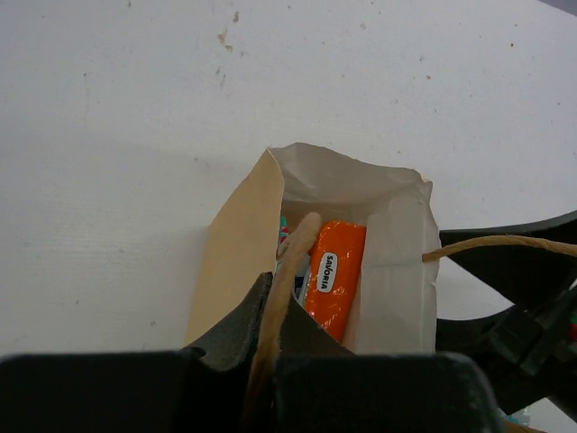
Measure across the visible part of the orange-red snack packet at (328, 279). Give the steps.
True size: about 2.6 cm
Endpoints: (310, 276), (356, 284)
Apparent size = sqrt((356 - 310)^2 + (284 - 276)^2) = 47 px
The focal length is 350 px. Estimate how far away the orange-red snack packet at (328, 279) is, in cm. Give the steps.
Depth = focal length * true size / apparent size = 350 * 2.6 / 47 = 19.4 cm
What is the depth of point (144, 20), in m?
0.35
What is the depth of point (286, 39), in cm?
40.1
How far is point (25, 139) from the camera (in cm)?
29.4
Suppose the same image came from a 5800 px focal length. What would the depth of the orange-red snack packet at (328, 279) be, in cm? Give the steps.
Depth = focal length * true size / apparent size = 5800 * 2.6 / 47 = 320.9 cm
